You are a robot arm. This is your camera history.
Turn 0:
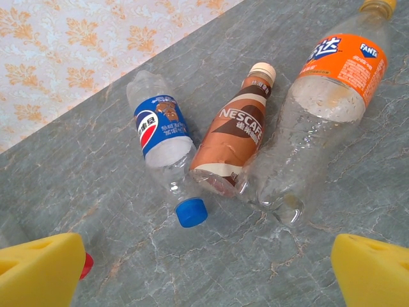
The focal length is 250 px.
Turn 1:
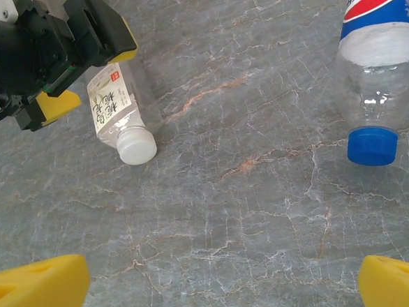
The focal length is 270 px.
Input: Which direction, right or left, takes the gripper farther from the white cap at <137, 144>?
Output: right
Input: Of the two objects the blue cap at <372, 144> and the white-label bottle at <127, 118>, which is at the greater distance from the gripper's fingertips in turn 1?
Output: white-label bottle
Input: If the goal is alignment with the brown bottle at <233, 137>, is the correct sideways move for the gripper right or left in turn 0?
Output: right
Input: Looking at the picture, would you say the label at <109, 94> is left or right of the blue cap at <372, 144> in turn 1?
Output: left
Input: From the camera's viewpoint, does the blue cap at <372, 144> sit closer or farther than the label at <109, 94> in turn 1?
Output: closer
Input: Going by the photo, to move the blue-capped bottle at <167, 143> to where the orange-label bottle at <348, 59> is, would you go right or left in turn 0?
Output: right
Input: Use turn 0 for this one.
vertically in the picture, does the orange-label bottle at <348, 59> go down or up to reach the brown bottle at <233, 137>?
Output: down
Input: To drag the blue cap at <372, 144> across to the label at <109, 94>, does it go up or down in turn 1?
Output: up
